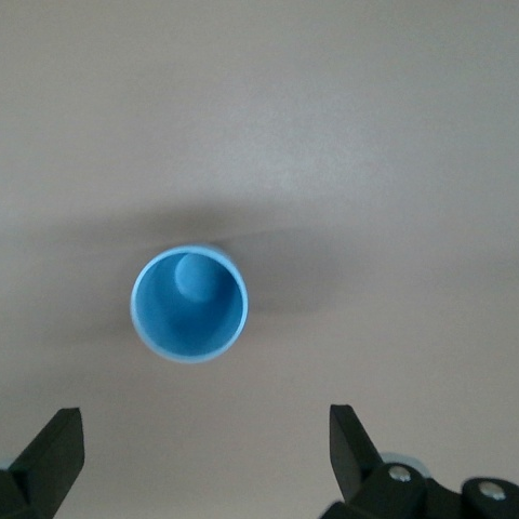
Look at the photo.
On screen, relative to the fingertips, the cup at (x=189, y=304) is higher.
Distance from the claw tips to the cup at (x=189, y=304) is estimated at 22.4cm.
